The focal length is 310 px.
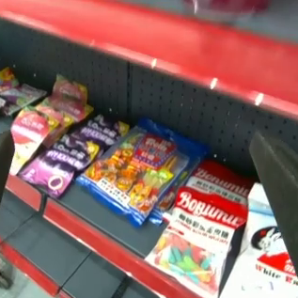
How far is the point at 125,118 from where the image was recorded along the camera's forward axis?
781mm

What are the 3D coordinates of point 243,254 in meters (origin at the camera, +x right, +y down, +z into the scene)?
(0.150, 0.171, 0.522)

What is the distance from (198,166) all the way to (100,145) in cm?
21.6

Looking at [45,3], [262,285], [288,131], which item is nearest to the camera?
[45,3]

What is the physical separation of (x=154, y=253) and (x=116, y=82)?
15.61 inches

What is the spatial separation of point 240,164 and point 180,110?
0.554ft

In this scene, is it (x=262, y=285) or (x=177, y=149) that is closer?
(x=262, y=285)

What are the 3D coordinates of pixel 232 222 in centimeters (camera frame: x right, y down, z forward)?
(13.7, 12.2, 53.4)

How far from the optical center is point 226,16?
8.68 inches

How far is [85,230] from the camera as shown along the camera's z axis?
564 mm

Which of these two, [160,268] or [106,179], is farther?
[106,179]

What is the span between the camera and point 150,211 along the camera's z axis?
0.566 metres

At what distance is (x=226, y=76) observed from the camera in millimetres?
228

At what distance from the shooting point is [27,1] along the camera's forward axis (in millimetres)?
291

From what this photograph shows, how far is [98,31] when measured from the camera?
0.263 metres

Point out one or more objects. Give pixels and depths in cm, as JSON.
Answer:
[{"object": "candy bags", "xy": [88, 152], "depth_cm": 67.1}]

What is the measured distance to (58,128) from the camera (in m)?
0.707

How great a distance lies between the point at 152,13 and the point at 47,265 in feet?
2.834
